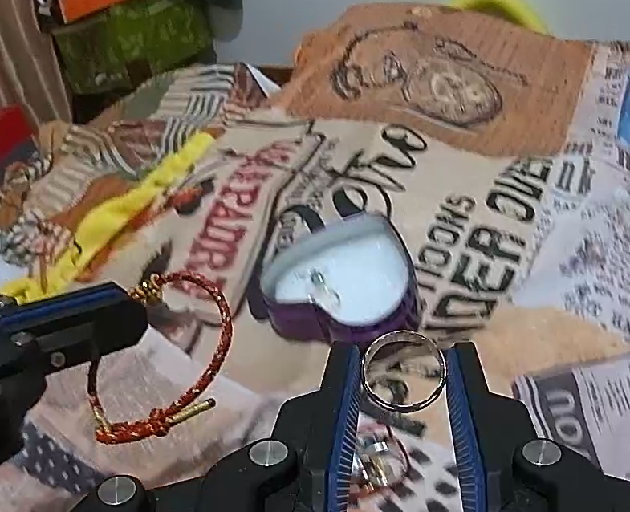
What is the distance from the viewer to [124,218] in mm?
555

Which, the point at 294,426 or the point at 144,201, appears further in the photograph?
the point at 144,201

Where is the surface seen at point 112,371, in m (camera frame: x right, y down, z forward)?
(-0.135, 0.075, 0.302)

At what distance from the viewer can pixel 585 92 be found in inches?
23.69

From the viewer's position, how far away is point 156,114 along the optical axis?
1091mm

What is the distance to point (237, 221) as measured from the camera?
404 millimetres

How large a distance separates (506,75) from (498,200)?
349 mm

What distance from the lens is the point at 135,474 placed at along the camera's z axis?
0.239 m

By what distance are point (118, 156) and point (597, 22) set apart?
4.163 feet

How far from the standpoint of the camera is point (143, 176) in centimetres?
93.9

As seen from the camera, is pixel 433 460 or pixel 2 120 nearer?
pixel 433 460

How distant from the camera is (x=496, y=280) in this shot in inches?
12.75

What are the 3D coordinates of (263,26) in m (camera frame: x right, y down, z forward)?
(-0.207, -0.817, 1.647)

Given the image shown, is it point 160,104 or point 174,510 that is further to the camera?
point 160,104

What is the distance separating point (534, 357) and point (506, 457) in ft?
0.633

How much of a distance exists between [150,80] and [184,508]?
1315 millimetres

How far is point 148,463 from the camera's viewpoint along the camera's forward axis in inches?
9.74

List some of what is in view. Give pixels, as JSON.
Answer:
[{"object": "silver ring", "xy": [405, 370]}]
